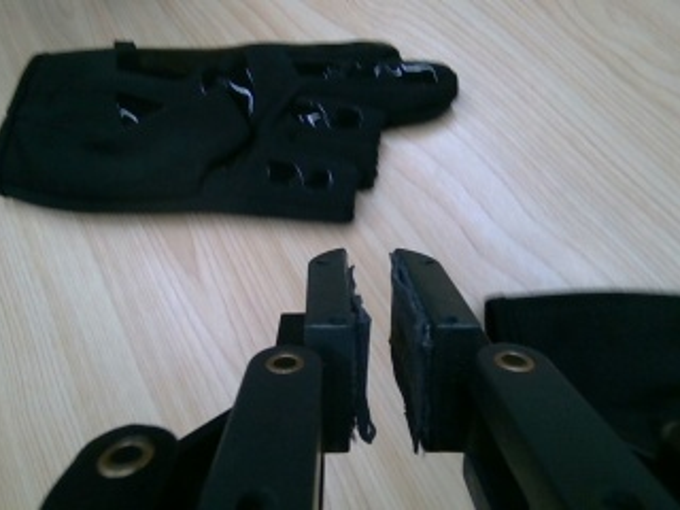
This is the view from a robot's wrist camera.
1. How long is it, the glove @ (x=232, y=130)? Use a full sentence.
End to end, the glove @ (x=232, y=130) spans about 183mm.
